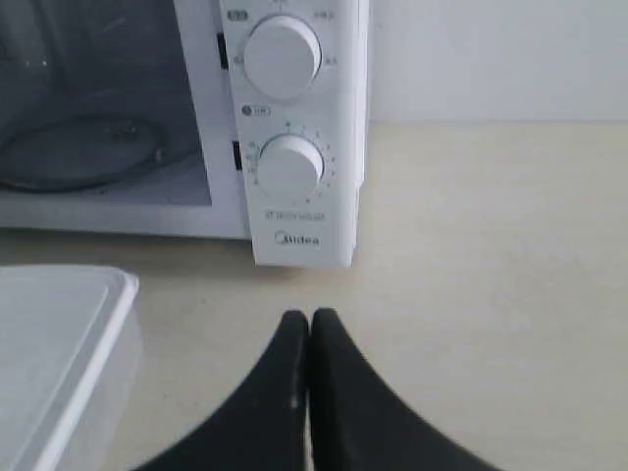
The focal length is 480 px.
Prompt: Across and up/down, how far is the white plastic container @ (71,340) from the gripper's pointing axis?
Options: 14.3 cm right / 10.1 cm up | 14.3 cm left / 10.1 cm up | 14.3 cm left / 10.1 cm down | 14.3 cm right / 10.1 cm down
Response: 14.3 cm left / 10.1 cm down

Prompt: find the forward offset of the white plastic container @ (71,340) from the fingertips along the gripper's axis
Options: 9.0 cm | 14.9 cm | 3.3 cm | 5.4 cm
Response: 14.9 cm

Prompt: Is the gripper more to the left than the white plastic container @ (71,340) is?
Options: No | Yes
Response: No

